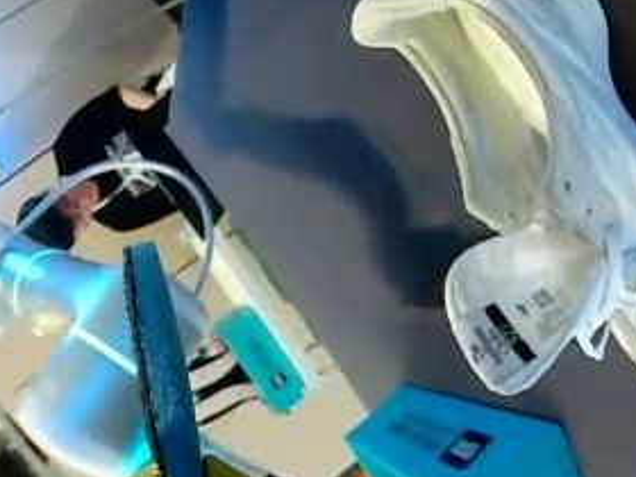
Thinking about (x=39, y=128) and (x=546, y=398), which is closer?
(x=546, y=398)

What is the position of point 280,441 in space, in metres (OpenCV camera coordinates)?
(-0.166, 1.096, 2.445)

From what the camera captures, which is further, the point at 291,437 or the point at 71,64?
the point at 291,437

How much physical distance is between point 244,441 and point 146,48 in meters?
2.082

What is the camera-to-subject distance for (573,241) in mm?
218

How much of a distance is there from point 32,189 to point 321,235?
1.670 metres

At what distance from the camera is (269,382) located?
1.738 m

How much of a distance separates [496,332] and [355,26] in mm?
148

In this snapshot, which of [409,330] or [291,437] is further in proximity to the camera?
[291,437]

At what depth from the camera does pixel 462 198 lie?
408 mm

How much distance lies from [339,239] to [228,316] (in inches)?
49.55

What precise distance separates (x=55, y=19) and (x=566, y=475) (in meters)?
2.621

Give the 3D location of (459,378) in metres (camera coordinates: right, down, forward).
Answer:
(0.194, 0.176, 0.598)

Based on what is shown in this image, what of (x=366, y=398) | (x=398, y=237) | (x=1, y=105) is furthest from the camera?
(x=1, y=105)

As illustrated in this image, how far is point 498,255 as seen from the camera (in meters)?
0.225

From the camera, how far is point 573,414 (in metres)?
0.424

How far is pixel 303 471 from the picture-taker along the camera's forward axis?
253.2 cm

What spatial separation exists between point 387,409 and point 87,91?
6.530 ft

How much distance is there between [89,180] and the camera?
145.8 cm

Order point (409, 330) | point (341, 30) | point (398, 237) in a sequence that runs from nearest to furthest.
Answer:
point (341, 30)
point (398, 237)
point (409, 330)

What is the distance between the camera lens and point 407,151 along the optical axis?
431 mm

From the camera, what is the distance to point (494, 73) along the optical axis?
10.12 inches

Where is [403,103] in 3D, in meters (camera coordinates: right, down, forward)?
(0.076, -0.113, 0.394)
